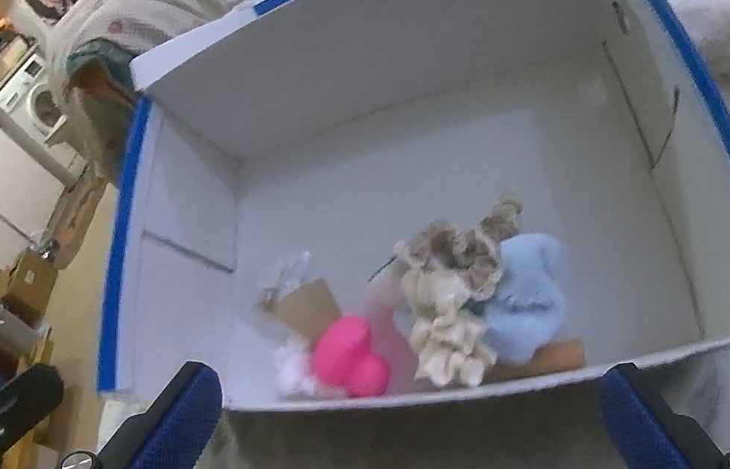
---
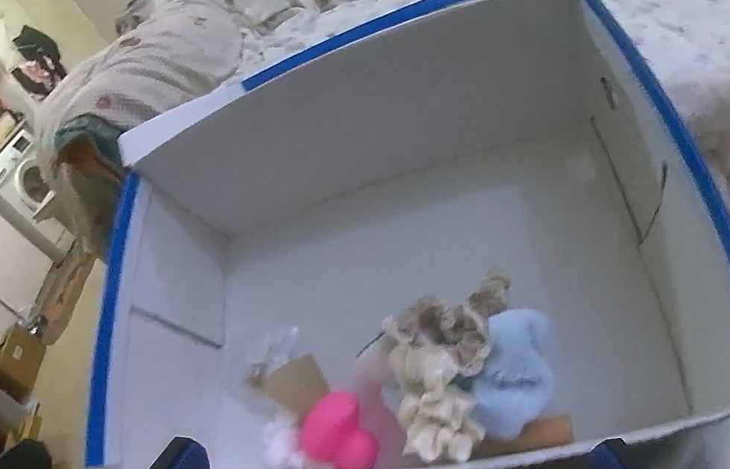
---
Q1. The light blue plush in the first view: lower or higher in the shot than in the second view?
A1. higher

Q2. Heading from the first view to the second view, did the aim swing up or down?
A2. up

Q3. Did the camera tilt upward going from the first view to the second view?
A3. yes

